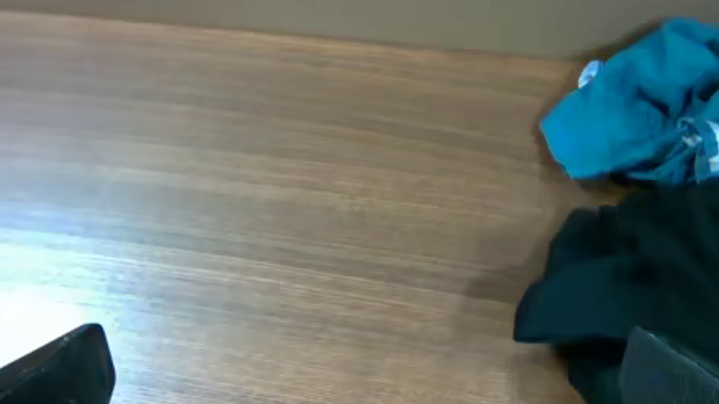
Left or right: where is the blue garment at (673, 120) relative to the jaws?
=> Right.
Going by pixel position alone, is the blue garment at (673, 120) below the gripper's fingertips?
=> No.
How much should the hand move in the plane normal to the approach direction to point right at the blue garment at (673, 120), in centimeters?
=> Right 24.3 centimeters and down 8.2 centimeters.
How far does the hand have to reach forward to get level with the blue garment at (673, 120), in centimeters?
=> 34.4 centimeters.
